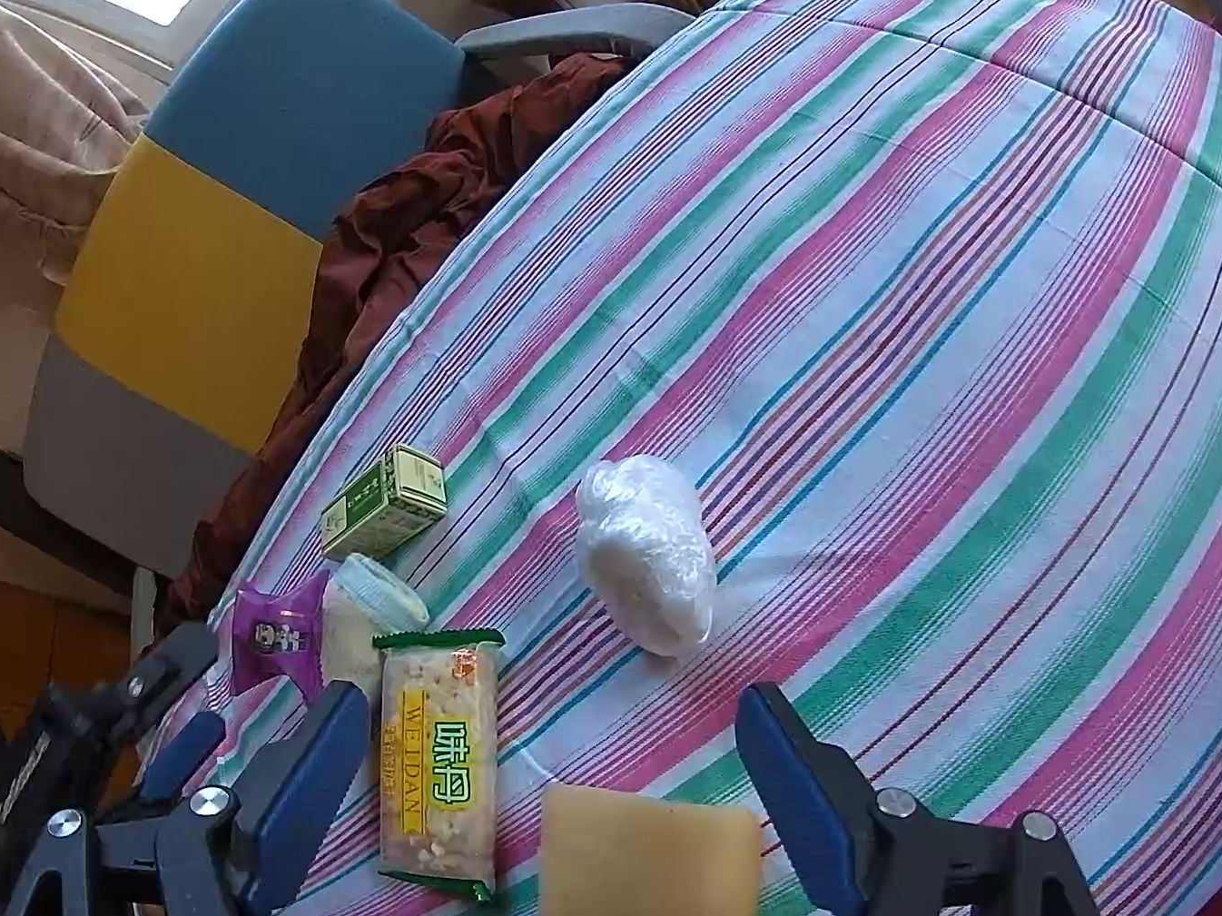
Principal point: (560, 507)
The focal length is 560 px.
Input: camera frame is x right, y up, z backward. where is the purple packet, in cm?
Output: (-11.8, -4.2, -21.2)
